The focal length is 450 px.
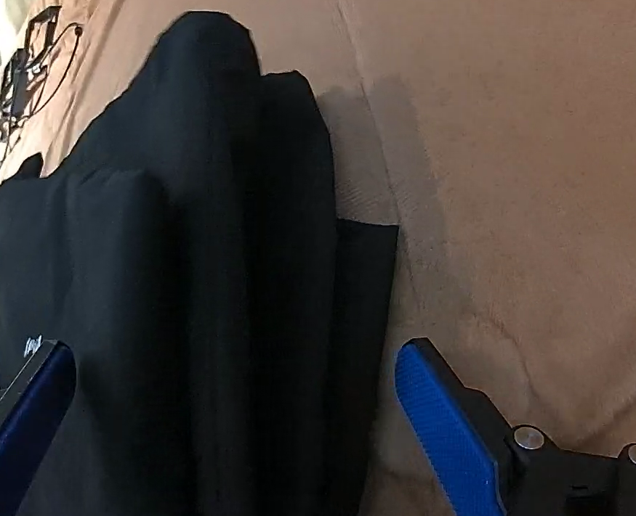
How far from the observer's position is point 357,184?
0.161 metres

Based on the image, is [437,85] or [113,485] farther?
[437,85]

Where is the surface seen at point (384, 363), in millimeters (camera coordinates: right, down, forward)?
(21, 33, 136)

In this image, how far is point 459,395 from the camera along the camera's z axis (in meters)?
0.089

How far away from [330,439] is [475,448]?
64 mm

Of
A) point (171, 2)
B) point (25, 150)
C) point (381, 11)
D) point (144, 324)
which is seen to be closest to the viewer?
point (144, 324)

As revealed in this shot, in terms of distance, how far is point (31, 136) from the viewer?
1.791 ft

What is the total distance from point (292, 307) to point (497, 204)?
68 mm

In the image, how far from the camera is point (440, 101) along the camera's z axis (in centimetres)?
14.7

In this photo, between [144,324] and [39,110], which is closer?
[144,324]

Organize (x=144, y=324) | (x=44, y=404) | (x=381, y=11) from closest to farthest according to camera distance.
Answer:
(x=44, y=404)
(x=144, y=324)
(x=381, y=11)

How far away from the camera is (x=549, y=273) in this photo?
4.27 inches

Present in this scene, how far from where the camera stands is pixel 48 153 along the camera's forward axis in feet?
1.491

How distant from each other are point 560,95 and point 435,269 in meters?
0.067

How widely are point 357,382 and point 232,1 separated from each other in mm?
266

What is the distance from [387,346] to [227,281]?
2.17 inches

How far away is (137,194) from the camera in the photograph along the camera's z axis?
0.365 ft

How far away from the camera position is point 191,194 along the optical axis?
118mm

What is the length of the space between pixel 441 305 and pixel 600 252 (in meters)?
0.049

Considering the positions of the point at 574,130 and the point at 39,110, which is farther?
the point at 39,110

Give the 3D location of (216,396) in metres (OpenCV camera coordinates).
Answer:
(-0.024, 0.035, 0.105)

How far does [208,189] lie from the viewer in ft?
0.385

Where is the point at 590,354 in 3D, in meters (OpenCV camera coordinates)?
(0.068, 0.024, 0.095)
